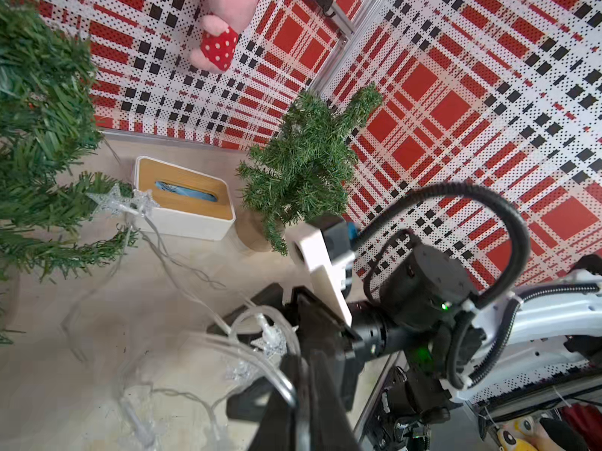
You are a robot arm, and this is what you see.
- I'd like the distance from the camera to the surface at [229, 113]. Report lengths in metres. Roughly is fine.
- About 0.76 m
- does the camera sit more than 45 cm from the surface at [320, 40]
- Yep
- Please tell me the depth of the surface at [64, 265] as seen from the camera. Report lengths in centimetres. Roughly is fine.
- About 22 cm
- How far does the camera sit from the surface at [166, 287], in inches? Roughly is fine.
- About 16 in
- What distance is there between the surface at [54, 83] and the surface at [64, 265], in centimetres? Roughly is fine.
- About 14 cm
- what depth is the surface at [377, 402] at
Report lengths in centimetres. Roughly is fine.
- About 53 cm
